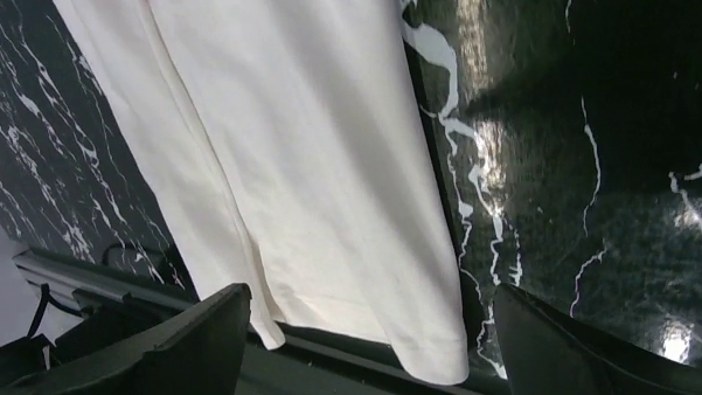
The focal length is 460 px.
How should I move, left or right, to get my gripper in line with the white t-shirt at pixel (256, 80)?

left

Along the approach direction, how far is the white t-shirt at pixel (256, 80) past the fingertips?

121 millimeters

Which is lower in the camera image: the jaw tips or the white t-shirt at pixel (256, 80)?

the jaw tips

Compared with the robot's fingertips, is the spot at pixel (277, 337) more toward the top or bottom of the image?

bottom

